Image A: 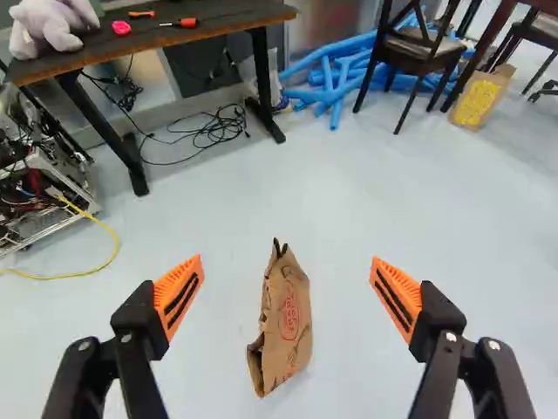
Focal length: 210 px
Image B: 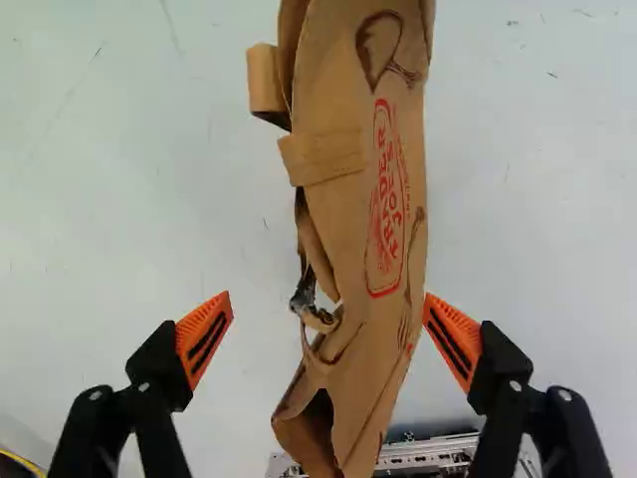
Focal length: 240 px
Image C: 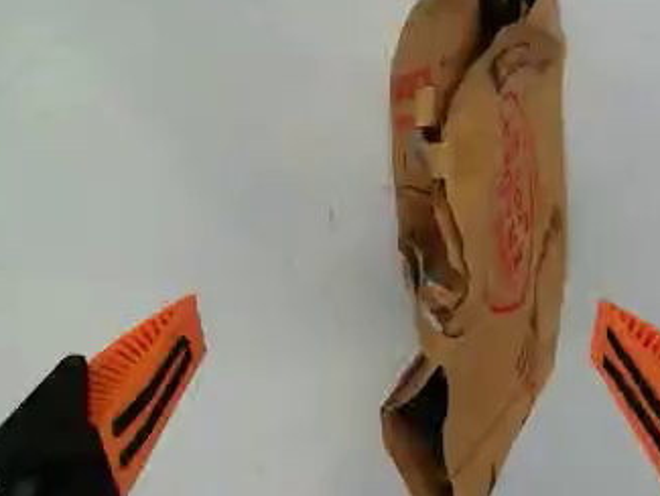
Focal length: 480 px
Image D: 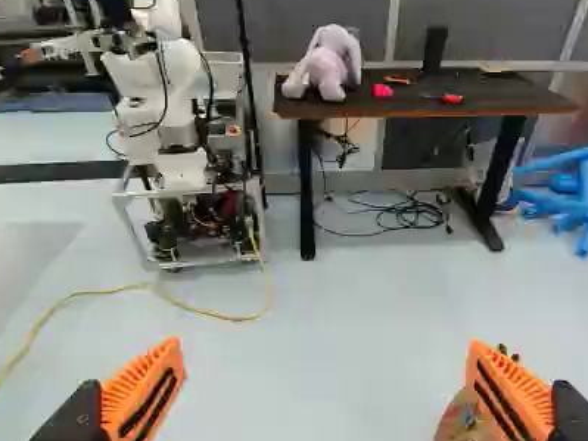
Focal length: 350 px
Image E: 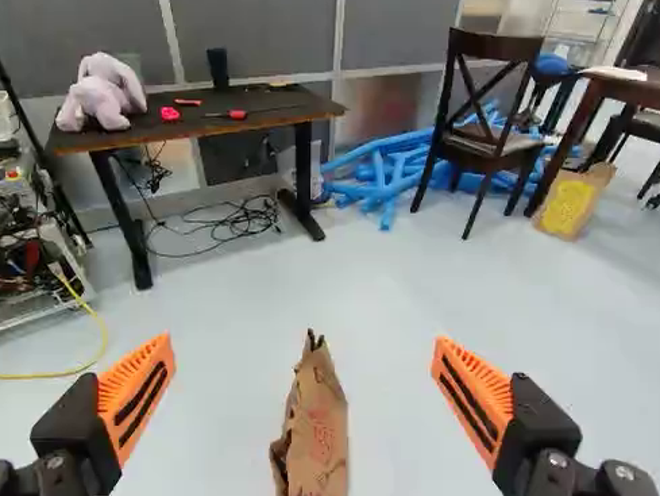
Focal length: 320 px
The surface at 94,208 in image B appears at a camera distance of 435 mm.
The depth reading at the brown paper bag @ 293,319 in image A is 676 mm.
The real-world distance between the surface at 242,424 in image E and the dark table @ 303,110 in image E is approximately 1192 mm.
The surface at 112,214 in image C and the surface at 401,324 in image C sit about 392 mm from each other.
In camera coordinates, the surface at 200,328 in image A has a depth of 806 mm.
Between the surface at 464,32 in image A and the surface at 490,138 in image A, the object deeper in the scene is the surface at 464,32 in image A.
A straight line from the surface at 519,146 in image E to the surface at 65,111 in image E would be 1925 mm long.
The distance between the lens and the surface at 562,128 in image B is 349 mm.
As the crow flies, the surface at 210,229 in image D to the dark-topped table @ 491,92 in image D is 1245 mm.
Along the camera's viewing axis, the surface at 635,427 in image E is 1025 mm out.
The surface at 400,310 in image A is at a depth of 132 mm.
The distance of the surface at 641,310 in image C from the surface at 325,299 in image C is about 391 mm.
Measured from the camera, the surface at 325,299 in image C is 629 mm away.
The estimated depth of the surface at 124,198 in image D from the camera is 1244 mm.
